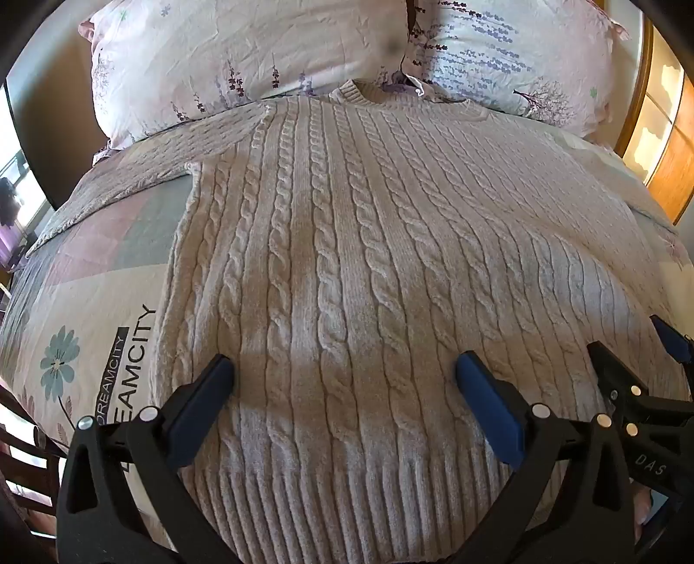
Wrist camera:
range to point (440,74) (meters) ... 0.287
point (419,407) z distance from camera (meters) ... 0.098
camera-to-point (554,181) distance (meters) ... 0.197
point (155,95) rearward offset from point (393,386) (meters) ... 0.139
point (499,100) depth estimate (meters) ... 0.290
point (502,128) observed depth (meters) ... 0.268
